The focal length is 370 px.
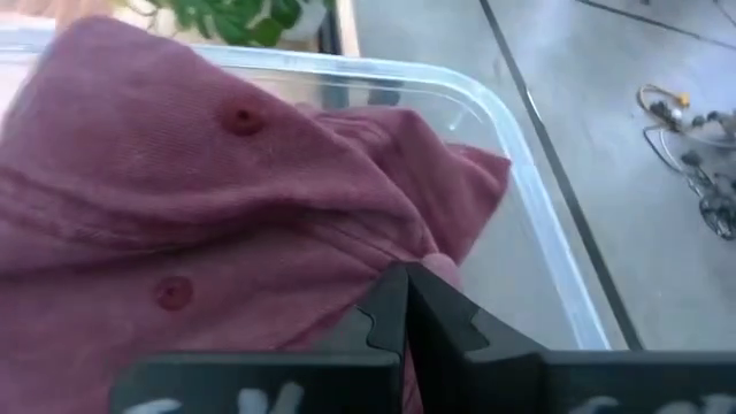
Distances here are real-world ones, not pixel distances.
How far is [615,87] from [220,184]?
2.987 metres

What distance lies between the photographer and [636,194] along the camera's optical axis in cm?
196.4

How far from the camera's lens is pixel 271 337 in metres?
0.125

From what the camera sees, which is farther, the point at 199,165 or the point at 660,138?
the point at 660,138

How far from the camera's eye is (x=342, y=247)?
133 mm

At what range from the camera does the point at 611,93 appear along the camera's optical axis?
2.412 meters

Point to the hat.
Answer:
(207,219)

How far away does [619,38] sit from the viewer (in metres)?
2.851

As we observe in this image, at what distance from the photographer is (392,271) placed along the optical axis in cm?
9.6

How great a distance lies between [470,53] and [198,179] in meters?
2.318

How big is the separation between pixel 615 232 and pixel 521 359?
6.811 feet

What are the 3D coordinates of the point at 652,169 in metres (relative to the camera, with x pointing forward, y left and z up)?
(2.125, -1.623, 0.225)

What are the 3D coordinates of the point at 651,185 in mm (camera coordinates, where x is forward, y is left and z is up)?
(2045, -1555, 128)

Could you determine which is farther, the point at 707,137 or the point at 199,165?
the point at 707,137

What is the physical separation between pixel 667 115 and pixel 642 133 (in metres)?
0.373

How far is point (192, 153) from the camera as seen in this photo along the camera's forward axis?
122 millimetres

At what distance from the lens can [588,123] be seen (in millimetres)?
2159

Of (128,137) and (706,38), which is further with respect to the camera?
(706,38)
